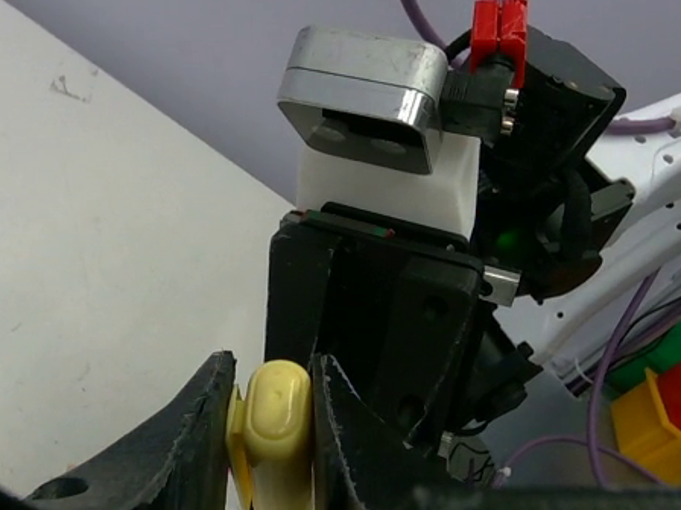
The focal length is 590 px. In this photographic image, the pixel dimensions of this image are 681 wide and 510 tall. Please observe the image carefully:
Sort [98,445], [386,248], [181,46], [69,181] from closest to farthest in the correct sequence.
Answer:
[386,248]
[98,445]
[69,181]
[181,46]

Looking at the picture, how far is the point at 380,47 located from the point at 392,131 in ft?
0.07

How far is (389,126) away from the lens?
0.500ft

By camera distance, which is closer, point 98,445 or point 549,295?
point 549,295

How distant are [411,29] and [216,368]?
0.65 metres

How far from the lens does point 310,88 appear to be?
153 mm

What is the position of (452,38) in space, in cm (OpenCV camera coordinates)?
(12.9, -25.1, 69.4)

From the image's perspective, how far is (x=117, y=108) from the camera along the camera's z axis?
2.277 feet

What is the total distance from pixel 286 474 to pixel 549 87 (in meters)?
0.16

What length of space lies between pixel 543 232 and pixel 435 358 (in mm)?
138

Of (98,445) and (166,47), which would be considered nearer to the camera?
(98,445)

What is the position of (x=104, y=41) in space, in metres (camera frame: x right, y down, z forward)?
(-0.315, -0.284, 0.776)

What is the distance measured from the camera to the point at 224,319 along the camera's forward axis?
1.792 feet

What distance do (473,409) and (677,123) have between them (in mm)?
269

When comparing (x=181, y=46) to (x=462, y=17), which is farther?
(x=181, y=46)

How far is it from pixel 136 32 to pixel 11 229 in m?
0.40

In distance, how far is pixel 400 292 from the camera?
0.17m

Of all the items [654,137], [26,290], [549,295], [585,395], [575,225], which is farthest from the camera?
[585,395]

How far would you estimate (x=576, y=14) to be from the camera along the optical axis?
2.159 feet

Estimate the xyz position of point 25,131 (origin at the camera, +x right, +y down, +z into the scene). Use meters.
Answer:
(-0.309, -0.121, 0.566)

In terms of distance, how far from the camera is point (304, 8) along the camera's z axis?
714mm

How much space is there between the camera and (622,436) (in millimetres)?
814

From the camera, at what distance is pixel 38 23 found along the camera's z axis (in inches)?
30.76
